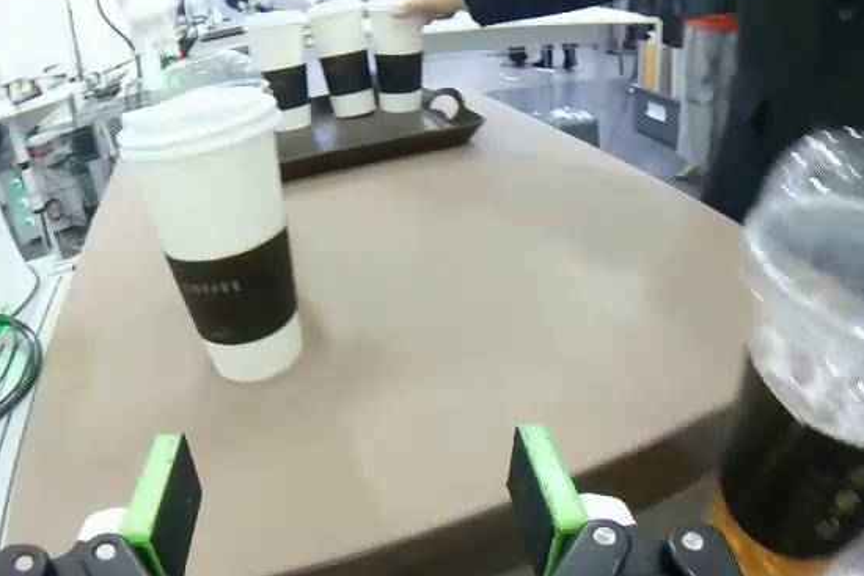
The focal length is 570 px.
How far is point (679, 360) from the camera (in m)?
0.320
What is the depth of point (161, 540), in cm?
10.3
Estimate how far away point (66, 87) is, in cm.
208.5
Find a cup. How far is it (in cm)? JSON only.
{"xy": [336, 19], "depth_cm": 73.5}
